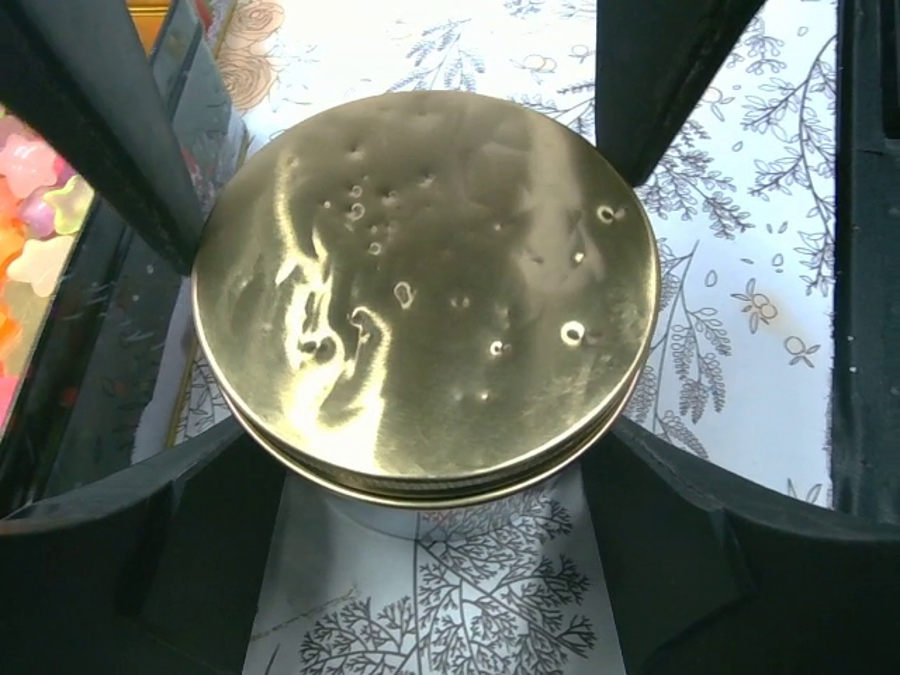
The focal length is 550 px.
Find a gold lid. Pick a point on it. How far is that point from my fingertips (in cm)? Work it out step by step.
Where the fingertips would meet: at (433, 409), depth: about 14.9 cm
Gold lid: at (426, 270), depth: about 9.5 cm
Ahead = object depth - fingertip depth = 9.5 - 14.9 = -5.4 cm
Right of the fingertips: about -0.1 cm
Down from the fingertips: about -3.0 cm
Straight-line distance = sqrt(ahead^2 + right^2 + down^2) = sqrt((-5.4)^2 + (-0.1)^2 + (-3.0)^2) = 6.2 cm
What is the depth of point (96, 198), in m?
0.124
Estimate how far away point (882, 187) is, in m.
0.191
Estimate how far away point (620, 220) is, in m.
0.097
